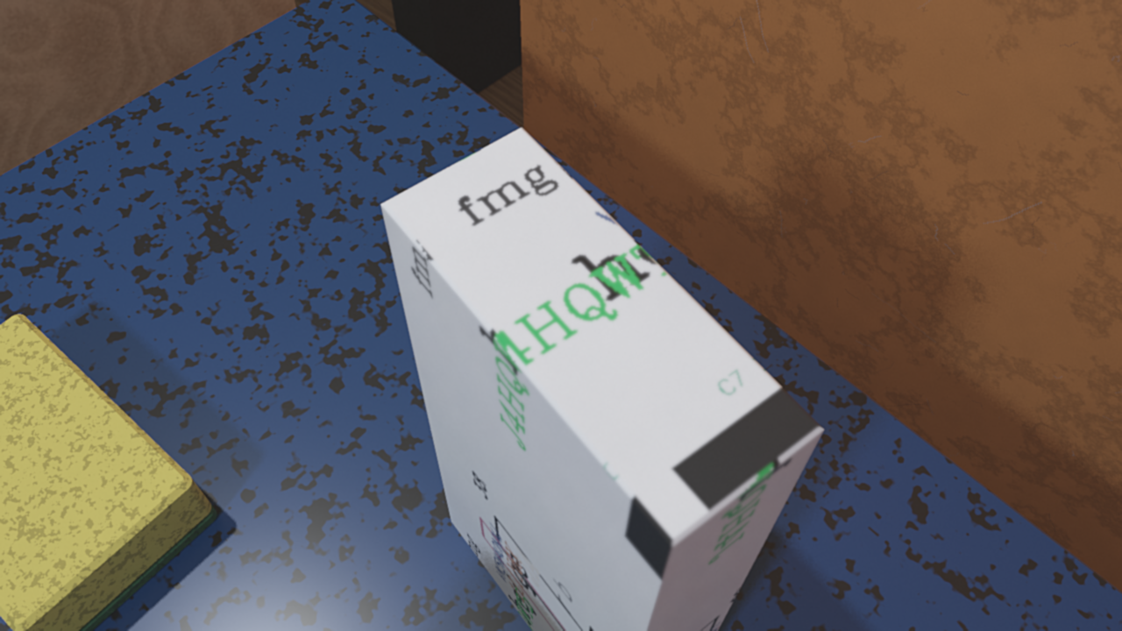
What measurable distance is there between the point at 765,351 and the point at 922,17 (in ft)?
0.561

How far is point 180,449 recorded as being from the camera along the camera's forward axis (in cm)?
37.8

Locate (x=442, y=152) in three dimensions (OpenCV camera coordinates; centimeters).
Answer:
(-5.6, -7.6, 46.1)

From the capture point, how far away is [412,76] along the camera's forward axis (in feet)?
1.602

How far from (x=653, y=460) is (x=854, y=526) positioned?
215mm

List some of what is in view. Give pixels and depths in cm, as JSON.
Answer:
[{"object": "box", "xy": [585, 402], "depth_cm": 18.3}]

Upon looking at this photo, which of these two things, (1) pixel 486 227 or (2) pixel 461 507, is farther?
(2) pixel 461 507

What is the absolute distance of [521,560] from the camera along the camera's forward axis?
28.9 cm

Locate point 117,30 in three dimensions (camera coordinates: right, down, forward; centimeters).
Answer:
(-24.0, -15.4, 53.3)

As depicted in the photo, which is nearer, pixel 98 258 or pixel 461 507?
pixel 461 507

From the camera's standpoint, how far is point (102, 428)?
345 mm

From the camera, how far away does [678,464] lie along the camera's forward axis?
176 mm

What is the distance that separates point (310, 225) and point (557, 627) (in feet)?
0.727

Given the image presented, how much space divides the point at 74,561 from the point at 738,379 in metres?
0.243

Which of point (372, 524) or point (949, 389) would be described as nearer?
point (372, 524)

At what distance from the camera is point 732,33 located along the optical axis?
536 millimetres

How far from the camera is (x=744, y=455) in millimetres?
177

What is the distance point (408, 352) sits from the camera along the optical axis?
40.2 cm
